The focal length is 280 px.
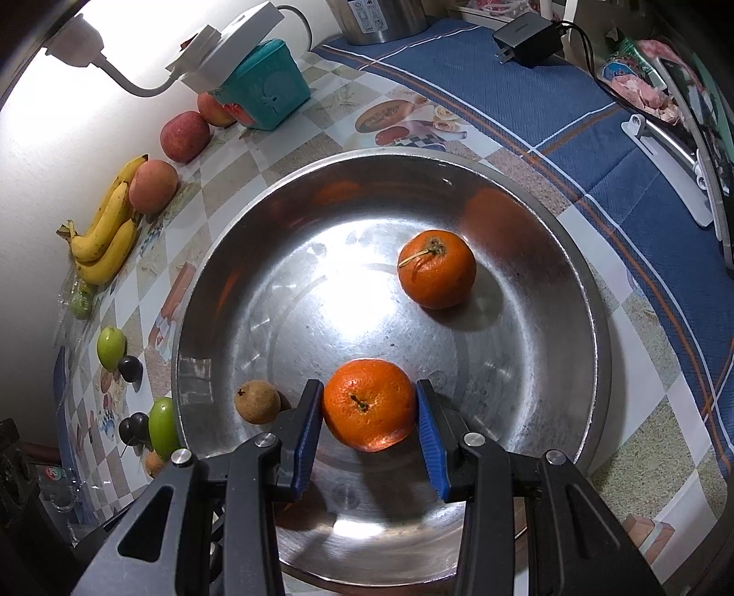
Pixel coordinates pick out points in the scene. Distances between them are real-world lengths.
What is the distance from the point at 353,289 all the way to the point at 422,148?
0.088 meters

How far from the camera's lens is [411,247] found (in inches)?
4.85

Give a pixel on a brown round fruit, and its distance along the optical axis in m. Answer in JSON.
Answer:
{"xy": [257, 401], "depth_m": 0.137}

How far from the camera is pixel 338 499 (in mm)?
130

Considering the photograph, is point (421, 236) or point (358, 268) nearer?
point (421, 236)

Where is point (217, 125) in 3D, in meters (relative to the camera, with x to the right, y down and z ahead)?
(-0.199, -0.256, 0.276)

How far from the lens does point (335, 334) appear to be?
15.6 cm

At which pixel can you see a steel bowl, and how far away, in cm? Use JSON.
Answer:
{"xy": [596, 367], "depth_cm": 8.1}

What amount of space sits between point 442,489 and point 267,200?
0.572 feet

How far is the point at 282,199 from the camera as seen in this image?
0.160m

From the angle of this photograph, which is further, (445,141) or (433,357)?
(445,141)

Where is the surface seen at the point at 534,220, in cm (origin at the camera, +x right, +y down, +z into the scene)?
(7.5, -4.2, 10.4)

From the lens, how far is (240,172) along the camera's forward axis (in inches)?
9.02

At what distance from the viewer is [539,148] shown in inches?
5.56

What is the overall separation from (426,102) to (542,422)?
0.785 ft

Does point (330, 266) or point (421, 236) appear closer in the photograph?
point (421, 236)

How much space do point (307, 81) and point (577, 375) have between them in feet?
1.278

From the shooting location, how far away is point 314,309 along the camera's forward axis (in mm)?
164

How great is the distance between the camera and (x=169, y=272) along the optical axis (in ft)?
0.754
